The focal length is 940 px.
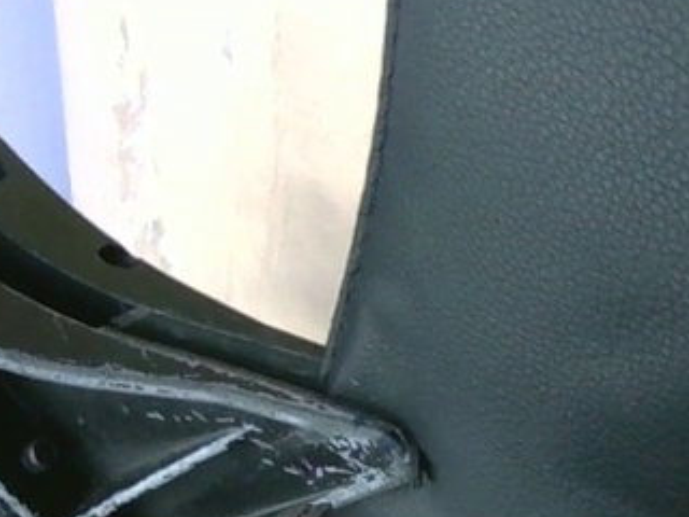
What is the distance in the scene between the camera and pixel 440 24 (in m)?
0.15

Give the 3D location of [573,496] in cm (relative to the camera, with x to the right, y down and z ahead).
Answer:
(3.9, 4.1, 15.6)

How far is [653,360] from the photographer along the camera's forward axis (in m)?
0.13

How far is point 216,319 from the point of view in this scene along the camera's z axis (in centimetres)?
21.7

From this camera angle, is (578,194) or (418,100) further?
(418,100)

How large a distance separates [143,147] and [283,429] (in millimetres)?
332

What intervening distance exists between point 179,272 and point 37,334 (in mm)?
264

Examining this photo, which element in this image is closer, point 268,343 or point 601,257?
point 601,257

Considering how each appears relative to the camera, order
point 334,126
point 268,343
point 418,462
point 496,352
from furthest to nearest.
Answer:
point 334,126 > point 268,343 > point 418,462 > point 496,352

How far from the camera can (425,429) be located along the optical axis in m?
0.18

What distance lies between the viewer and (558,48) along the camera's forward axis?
135mm

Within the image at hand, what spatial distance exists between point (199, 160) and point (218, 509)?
0.23m

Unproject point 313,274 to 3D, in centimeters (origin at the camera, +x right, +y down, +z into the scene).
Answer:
(-0.9, 0.6, 31.7)

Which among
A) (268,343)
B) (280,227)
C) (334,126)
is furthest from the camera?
(280,227)

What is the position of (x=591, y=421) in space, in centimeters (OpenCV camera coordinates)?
(4.0, 2.6, 14.8)

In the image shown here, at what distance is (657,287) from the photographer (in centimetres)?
13.1

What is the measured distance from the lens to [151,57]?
1.528 ft

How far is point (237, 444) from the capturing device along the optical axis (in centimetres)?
20.2

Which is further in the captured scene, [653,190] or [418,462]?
[418,462]

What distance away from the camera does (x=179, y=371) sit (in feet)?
0.66

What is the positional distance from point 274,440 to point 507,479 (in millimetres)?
53

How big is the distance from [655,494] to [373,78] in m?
0.15

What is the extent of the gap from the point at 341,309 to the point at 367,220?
24mm
